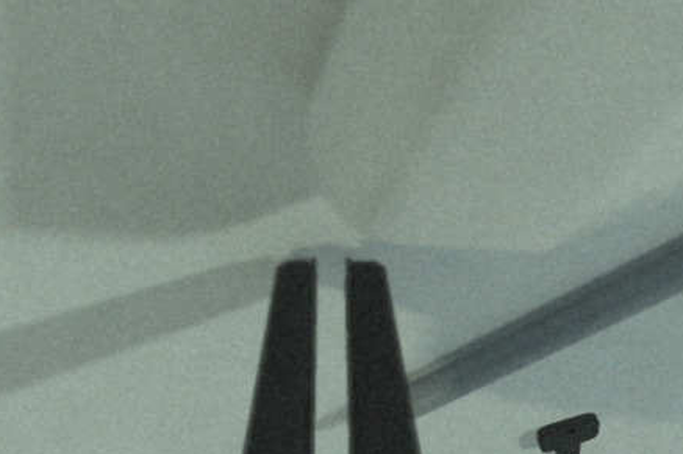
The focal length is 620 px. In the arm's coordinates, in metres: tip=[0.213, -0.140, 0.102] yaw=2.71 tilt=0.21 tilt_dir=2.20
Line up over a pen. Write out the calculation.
Pen: pixel (629, 297)
Spot straight below the gripper: (326, 253)
Error right in the image ≈ 0.063 m
Error up in the image ≈ -0.024 m
Image right, in the arm's axes = (cos(yaw), sin(yaw)) = (cos(2.71), sin(2.71)) = (-0.908, 0.418)
Image up, in the arm's axes = (-sin(yaw), cos(yaw)) = (-0.418, -0.908)
Move = error right · image right + error up · image up = 0.063 · (-0.908, 0.418) + (-0.024) · (-0.418, -0.908) = (-0.047, 0.048) m
New position = tip + move = (0.213, -0.140) + (-0.047, 0.048) = (0.166, -0.092) m
Distance to move = √((-0.047)² + 0.048²) = 0.067 m
Lined up to begin with (within 0.02 m)? 0.067 ≥ 0.02, so no
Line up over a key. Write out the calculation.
Key: pixel (568, 436)
Spot straight below the gripper: (326, 253)
Error right in the image ≈ 0.078 m
Error up in the image ≈ -0.115 m
Image right, in the arm's axes = (cos(yaw), sin(yaw)) = (cos(2.71), sin(2.71)) = (-0.908, 0.418)
Image up, in the arm's axes = (-sin(yaw), cos(yaw)) = (-0.418, -0.908)
Move = error right · image right + error up · image up = 0.078 · (-0.908, 0.418) + (-0.115) · (-0.418, -0.908) = (-0.023, 0.137) m
New position = tip + move = (0.213, -0.140) + (-0.023, 0.137) = (0.190, -0.003) m
Distance to move = √((-0.023)² + 0.137²) = 0.139 m
Lined up to begin with (within 0.02 m)? 0.139 ≥ 0.02, so no
